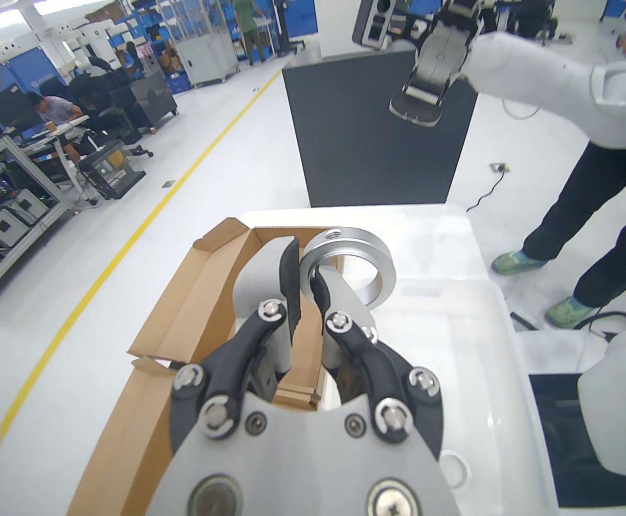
(1) Measured from the camera, is point (498, 184) farther than point (139, 75)?
Solution: No
(2) Measured from the camera, is point (177, 151) farther than point (469, 256)?
Solution: Yes
(3) Measured from the camera, is point (224, 373) farther than point (279, 269)?
Solution: No
(4) What's the distance between point (177, 151) and point (139, 75)?
Solution: ~201.4 centimetres
(5) What is the depth value of point (549, 285)?
Solution: ~104.8 centimetres
(6) Measure the straight-line distance from point (549, 285) to point (498, 184).
Solution: ~81.2 centimetres
